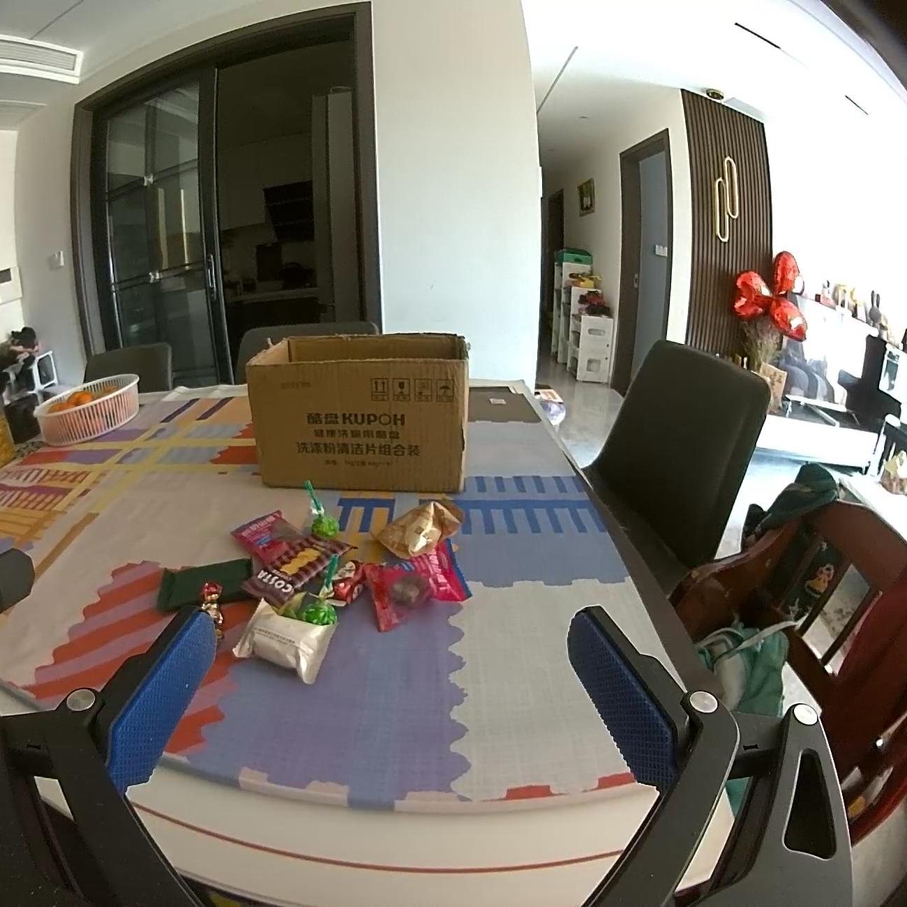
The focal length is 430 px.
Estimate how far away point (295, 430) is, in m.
0.45
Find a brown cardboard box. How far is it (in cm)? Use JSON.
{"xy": [361, 433], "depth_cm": 44.5}
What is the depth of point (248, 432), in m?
0.66
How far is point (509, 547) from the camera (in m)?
0.39
